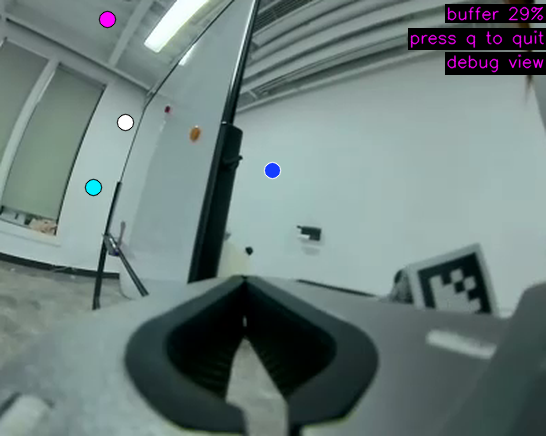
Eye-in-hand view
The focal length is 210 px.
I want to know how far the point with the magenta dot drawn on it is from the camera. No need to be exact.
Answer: approximately 1.1 metres
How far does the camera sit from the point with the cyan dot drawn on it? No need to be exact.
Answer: approximately 1.9 metres
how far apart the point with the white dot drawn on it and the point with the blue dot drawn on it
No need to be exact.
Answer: approximately 2.1 metres
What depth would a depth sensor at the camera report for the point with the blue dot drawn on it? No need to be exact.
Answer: approximately 1.9 metres
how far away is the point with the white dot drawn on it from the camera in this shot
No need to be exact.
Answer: approximately 2.1 metres
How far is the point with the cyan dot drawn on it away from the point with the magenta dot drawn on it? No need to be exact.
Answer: approximately 2.0 metres
